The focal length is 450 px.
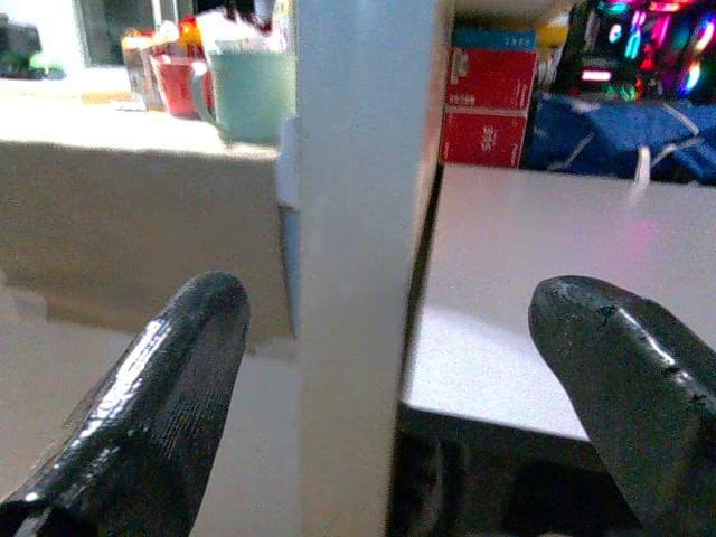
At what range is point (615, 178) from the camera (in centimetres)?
78.4

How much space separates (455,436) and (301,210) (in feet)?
0.652

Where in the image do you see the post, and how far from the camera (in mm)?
[359, 225], 322 mm

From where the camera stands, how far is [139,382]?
6.1 centimetres

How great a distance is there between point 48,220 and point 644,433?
445 millimetres

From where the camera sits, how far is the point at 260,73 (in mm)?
374

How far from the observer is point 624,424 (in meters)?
0.072

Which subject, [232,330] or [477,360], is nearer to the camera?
[232,330]

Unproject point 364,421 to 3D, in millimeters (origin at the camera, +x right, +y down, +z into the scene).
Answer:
(6, 137, 394)

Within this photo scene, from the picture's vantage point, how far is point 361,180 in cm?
30.8

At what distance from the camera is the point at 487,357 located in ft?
0.717

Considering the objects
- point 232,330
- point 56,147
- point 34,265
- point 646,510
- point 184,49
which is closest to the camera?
point 646,510

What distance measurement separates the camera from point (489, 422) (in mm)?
176

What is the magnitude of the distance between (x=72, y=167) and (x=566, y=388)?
392 millimetres

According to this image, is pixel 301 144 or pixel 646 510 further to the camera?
pixel 301 144

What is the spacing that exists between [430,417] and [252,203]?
21.5 cm

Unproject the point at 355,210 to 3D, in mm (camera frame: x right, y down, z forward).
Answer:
(-1, -38, 318)

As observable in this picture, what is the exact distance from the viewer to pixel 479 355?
0.220 m
